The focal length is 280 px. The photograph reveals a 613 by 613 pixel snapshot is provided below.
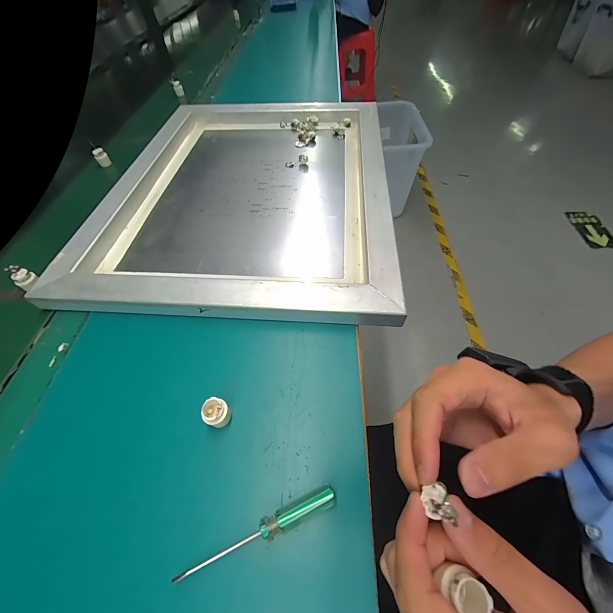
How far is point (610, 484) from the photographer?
26.0 cm

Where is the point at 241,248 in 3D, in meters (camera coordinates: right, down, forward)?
(-0.088, -0.078, 0.374)

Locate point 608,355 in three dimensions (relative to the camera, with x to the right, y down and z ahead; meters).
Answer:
(0.304, 0.050, 0.281)

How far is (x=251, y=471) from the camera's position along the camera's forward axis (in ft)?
0.753

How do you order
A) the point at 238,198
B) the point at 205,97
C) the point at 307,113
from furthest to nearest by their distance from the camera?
1. the point at 205,97
2. the point at 307,113
3. the point at 238,198

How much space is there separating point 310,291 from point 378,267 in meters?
0.082

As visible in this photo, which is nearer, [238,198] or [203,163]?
[238,198]

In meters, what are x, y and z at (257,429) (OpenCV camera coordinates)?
(-0.043, 0.108, 0.245)

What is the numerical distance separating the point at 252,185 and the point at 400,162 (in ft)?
3.489

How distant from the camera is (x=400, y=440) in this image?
7.13 inches

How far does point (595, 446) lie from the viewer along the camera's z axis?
0.902 ft

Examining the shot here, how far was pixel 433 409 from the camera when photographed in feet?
0.551

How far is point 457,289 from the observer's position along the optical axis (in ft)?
3.981

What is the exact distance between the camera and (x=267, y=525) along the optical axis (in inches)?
7.77

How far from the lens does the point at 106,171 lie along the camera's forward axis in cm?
55.4

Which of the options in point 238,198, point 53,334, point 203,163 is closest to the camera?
point 53,334

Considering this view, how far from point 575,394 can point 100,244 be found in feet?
1.760

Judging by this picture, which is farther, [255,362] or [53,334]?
[53,334]

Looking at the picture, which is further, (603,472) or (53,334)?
(53,334)

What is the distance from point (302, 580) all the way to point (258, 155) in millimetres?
593

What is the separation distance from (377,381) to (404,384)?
10.9 cm

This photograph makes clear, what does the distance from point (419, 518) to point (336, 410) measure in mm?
109

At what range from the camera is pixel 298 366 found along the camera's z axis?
27.6 cm
